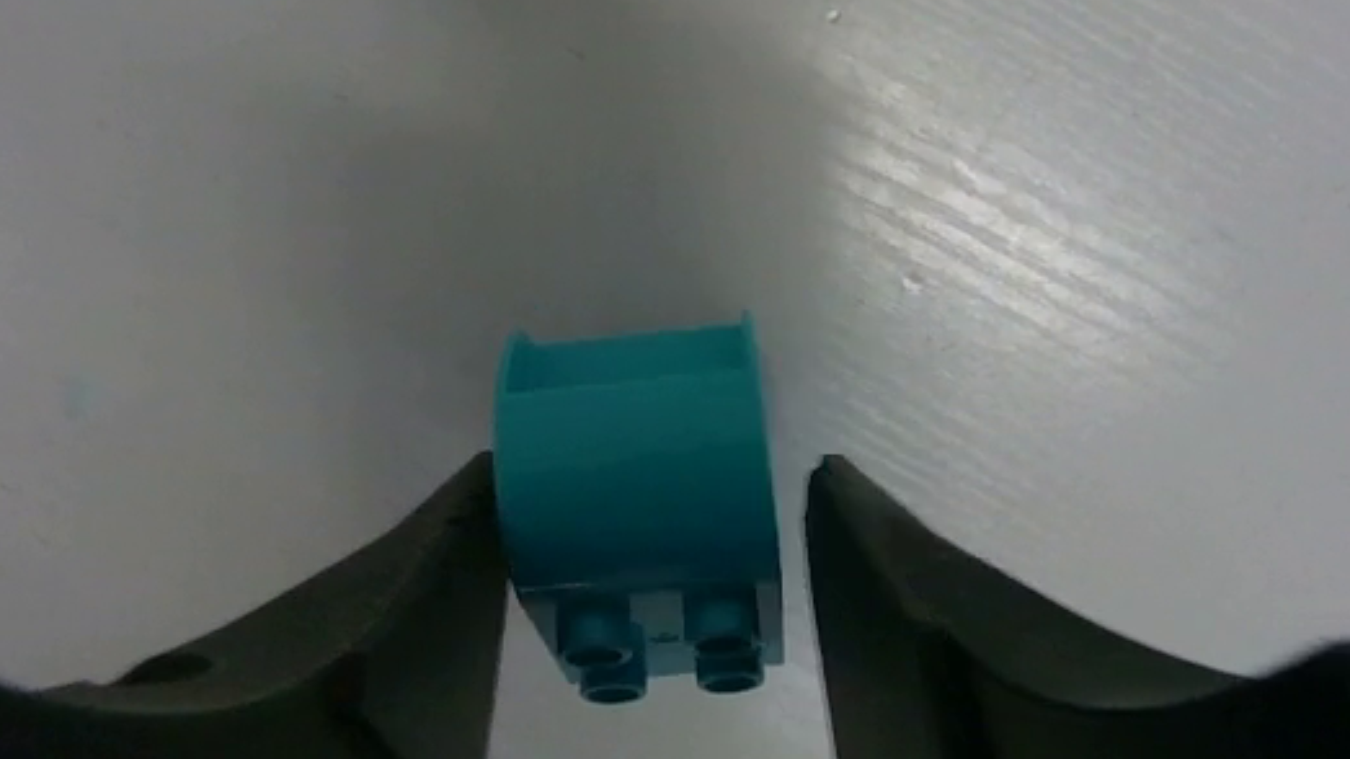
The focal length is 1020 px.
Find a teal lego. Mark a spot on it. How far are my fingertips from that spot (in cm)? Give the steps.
Where the fingertips would meet: at (657, 476), depth ≈ 14.9 cm
Teal lego: at (638, 517), depth ≈ 11.6 cm
Ahead = object depth - fingertip depth = 11.6 - 14.9 = -3.3 cm
Right of the fingertips ≈ -0.2 cm
Down from the fingertips ≈ 0.0 cm
Straight-line distance = √(ahead² + right² + down²) = √((-3.3)² + (-0.2)² + 0.0²) = 3.3 cm
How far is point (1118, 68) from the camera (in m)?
0.15
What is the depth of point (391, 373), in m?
0.16
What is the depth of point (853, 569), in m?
0.11
